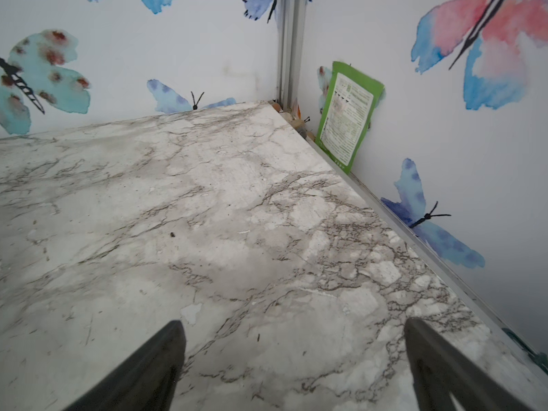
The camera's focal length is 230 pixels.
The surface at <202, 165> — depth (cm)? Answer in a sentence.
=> I'd say 30.3 cm.
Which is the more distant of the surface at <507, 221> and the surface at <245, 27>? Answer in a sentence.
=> The farther one is the surface at <245, 27>.
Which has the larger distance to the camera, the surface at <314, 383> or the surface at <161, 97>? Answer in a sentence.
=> The farther one is the surface at <161, 97>.
